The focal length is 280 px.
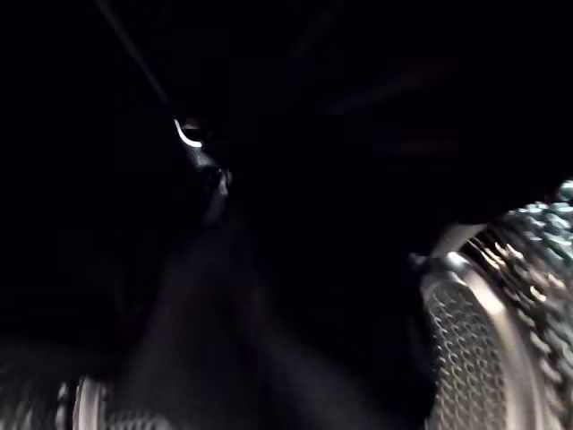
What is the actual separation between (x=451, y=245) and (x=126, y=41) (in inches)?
5.07

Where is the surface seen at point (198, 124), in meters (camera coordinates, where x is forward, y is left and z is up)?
(0.113, 0.038, 0.043)

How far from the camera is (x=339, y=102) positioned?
84 mm

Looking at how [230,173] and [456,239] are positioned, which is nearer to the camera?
[456,239]

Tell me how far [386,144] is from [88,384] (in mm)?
110

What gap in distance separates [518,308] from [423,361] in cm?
8.8

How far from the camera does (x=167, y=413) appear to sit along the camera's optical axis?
78mm

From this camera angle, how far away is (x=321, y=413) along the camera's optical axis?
0.075 metres

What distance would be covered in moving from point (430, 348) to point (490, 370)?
79mm

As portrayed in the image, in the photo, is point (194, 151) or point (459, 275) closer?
point (459, 275)

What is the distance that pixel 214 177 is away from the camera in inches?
5.29

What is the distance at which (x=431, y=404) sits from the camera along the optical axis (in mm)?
76

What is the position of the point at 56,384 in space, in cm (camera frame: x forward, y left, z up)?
(7.9, 6.7, -4.4)

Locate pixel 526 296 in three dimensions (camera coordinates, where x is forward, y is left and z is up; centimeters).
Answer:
(13.0, -10.9, -3.0)

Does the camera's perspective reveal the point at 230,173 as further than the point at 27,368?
Yes

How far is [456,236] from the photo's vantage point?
81 millimetres

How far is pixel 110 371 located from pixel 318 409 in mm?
62

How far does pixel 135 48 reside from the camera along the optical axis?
3.98 inches

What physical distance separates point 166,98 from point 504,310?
0.158 m

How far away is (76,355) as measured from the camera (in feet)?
0.273

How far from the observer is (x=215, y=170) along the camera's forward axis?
0.132 m
